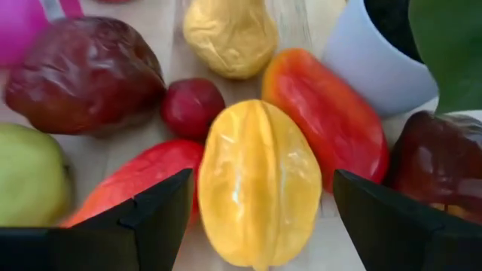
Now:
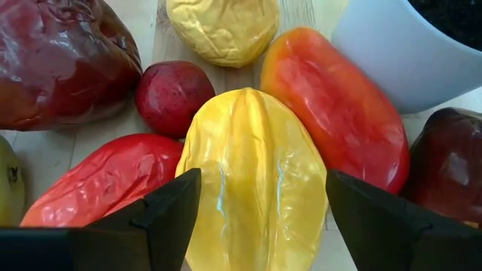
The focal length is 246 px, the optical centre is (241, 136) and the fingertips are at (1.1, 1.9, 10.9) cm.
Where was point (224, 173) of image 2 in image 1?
[238, 172]
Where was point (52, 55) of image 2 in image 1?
[101, 76]
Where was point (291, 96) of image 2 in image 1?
[288, 106]
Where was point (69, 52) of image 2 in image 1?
[113, 73]
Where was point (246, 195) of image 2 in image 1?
[256, 188]
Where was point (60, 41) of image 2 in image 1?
[107, 65]
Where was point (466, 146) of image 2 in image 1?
[433, 142]
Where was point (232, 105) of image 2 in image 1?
[244, 116]
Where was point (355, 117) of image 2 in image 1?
[342, 122]
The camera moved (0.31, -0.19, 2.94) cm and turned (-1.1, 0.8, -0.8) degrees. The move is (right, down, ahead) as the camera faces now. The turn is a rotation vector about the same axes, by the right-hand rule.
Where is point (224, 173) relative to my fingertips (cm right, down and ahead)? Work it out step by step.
Match in image 1: (238, 172)
Lens distortion: small
With the camera's turn undone = (238, 172) rotated by (1.1, -0.8, 0.8) degrees = (234, 167)
Disparity in x = 234 − 224 = 10 px
Pixels from centre = 234 − 241 = -7 px
Depth = (focal length × move right − pixels from centre × move ahead) ÷ disparity = (246 × 0.31 − (-7) × 2.94) ÷ 10 = (76.26 − (-20.58)) ÷ 10 = 96.84 ÷ 10 = 9.7 cm
Right of the camera = (x − centre x) × depth ÷ focal length = (224 − 241) × 9.7 ÷ 246 = -0.7 cm
Down from the camera = (y − centre y) × depth ÷ focal length = (173 − 136) × 9.7 ÷ 246 = 1.5 cm
Offset = (right, down, depth) − fingertips = (-0.7, 1.5, 9.7) − (1.1, 1.9, 10.9) = (-1.8, -0.4, -1.2) cm
Between the fingers? yes
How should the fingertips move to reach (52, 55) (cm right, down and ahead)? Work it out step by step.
Match in image 1: (101, 76)
Lens distortion: small
With the camera's turn undone = (101, 76) rotated by (1.1, -0.8, 0.8) degrees = (97, 68)
Disparity in x = 97 − 52 = 45 px
Pixels from centre = 97 − 241 = -144 px
Depth = (focal length × move right − pixels from centre × move ahead) ÷ disparity = (246 × 0.31 − (-144) × 2.94) ÷ 45 = (76.26 − (-423.36)) ÷ 45 = 499.62 ÷ 45 = 11.1 cm
Right of the camera = (x − centre x) × depth ÷ focal length = (52 − 241) × 11.1 ÷ 246 = -8.5 cm
Down from the camera = (y − centre y) × depth ÷ focal length = (55 − 136) × 11.1 ÷ 246 = -3.7 cm
Offset = (right, down, depth) − fingertips = (-8.5, -3.7, 11.1) − (1.1, 1.9, 10.9) = (-9.6, -5.6, 0.2) cm
Between the fingers? no
